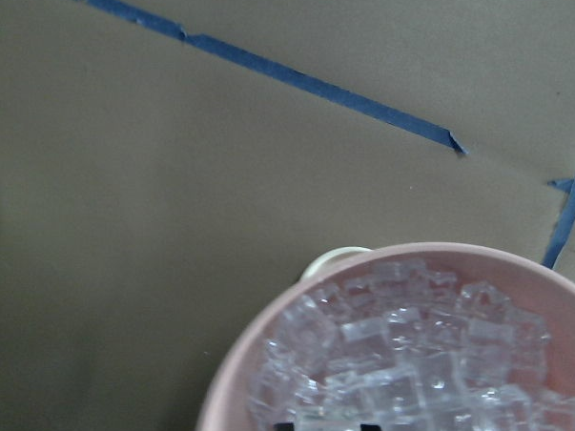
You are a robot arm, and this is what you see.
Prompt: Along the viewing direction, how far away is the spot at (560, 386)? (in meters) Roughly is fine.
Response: Roughly 0.22 meters from the viewpoint.

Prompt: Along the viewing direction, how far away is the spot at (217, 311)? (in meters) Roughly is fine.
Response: Roughly 0.28 meters from the viewpoint.

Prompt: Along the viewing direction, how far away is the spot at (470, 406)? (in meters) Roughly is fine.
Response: Roughly 0.21 meters from the viewpoint.

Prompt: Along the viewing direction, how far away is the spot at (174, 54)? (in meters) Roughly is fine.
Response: Roughly 0.28 meters from the viewpoint.

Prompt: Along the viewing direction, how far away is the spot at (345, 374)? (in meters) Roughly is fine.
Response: Roughly 0.22 meters from the viewpoint.

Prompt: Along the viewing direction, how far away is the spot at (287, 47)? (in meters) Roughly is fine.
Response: Roughly 0.28 meters from the viewpoint.

